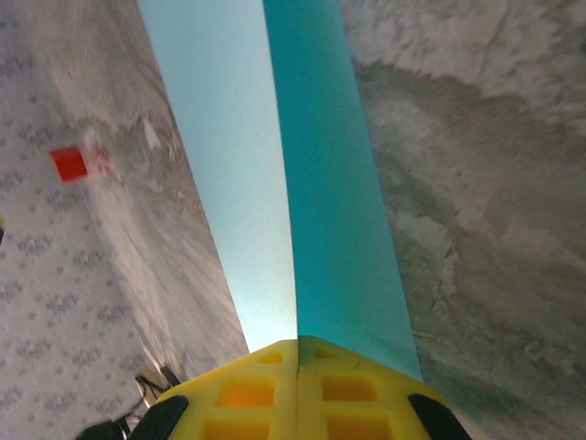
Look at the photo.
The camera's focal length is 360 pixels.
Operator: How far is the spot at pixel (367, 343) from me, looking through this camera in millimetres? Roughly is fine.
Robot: about 96 mm
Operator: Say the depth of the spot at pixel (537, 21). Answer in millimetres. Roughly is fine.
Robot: about 46 mm
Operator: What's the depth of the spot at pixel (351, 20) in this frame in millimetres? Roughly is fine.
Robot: about 68 mm
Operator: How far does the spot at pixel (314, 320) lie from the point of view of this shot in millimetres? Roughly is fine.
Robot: about 107 mm
